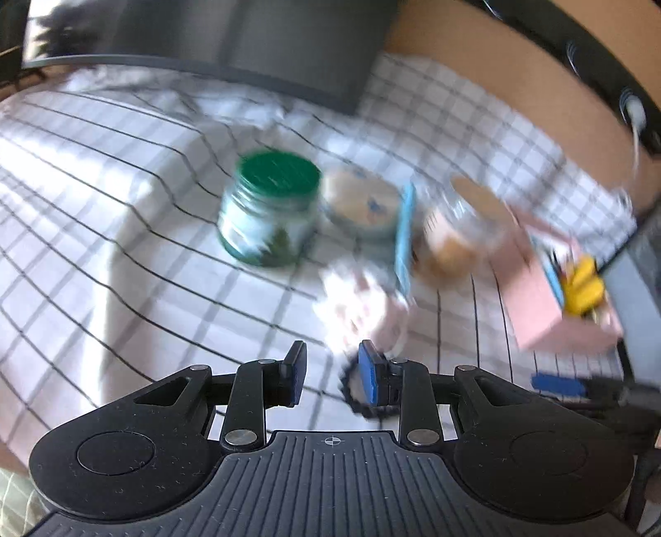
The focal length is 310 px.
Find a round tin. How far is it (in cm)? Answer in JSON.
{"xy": [360, 203], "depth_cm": 31.1}
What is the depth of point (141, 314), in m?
0.199
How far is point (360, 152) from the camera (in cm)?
40.2
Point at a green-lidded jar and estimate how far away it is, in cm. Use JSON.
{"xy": [269, 211], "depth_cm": 21.0}
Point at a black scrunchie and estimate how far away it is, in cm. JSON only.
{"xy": [351, 397], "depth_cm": 21.5}
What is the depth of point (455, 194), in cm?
25.6
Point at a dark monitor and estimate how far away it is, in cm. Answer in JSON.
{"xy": [289, 54], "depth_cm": 28.8}
